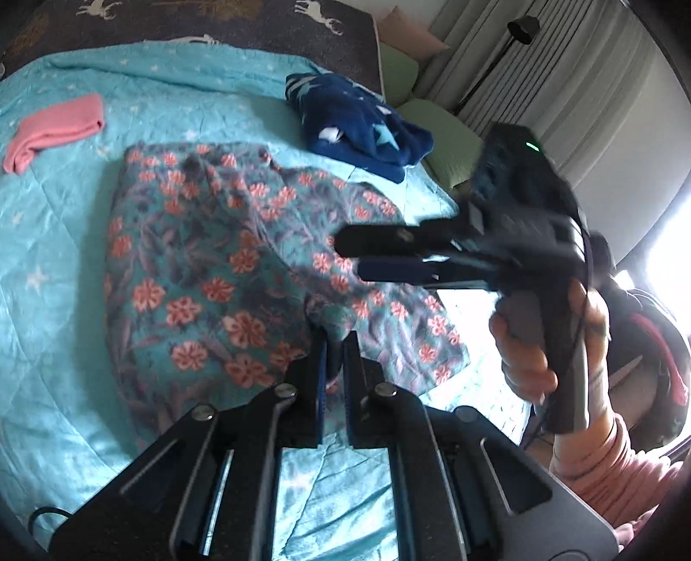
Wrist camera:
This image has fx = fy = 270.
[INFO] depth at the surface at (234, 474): 0.045 m
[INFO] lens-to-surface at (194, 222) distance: 0.198 m
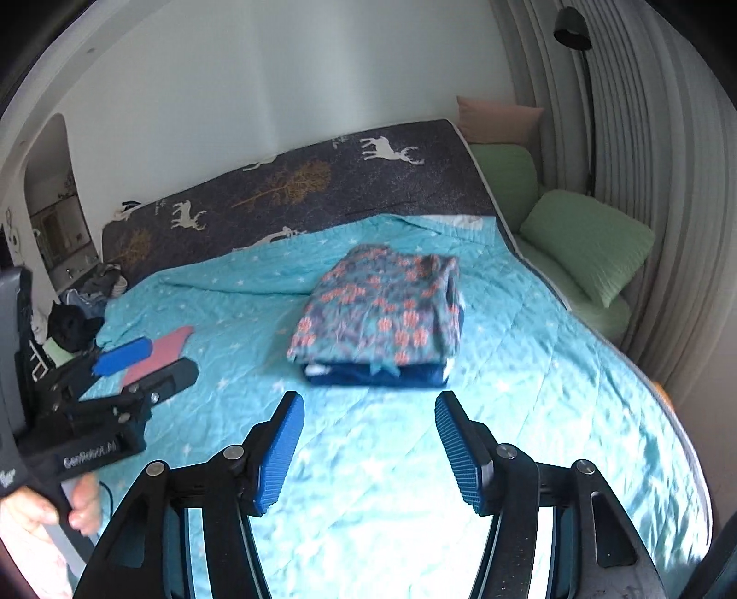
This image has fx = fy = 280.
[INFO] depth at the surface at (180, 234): 1.047 m
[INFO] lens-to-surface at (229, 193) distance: 1.056 m
